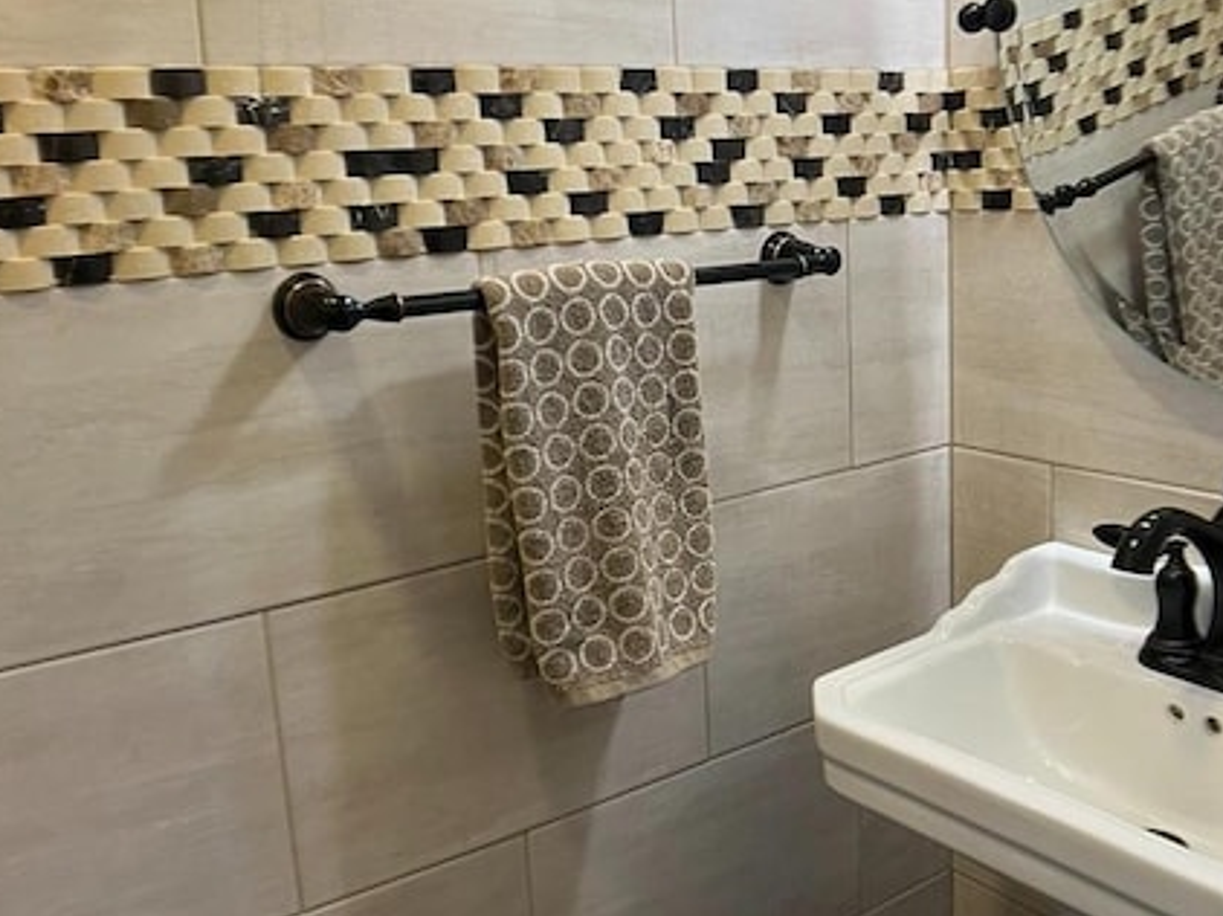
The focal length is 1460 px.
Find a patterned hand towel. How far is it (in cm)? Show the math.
Location: (592, 473)
Opposite edges: (581, 265), (604, 700)
Size in the image = √((604 - 581)² + (700 - 265)²) = 436 px
Actual size ≈ 30.0 cm
Distance = focal length · actual size / size in the image = 1460 · 30.0 / 436 = 100.5 cm
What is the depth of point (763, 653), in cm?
122.6
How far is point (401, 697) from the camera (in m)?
1.026
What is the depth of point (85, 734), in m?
0.908
